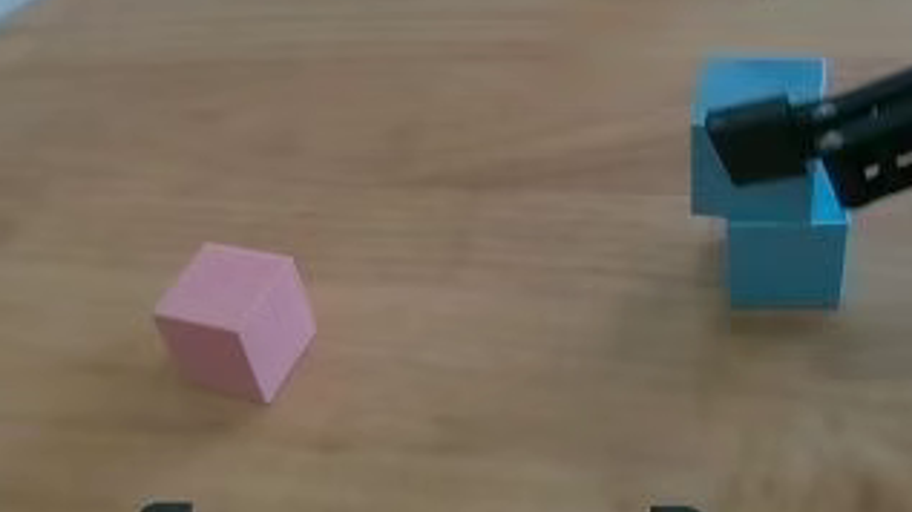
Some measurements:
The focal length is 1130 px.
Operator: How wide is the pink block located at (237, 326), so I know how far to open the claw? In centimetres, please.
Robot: 4 cm, roughly.
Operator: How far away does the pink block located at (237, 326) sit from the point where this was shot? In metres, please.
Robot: It's 0.30 m away.
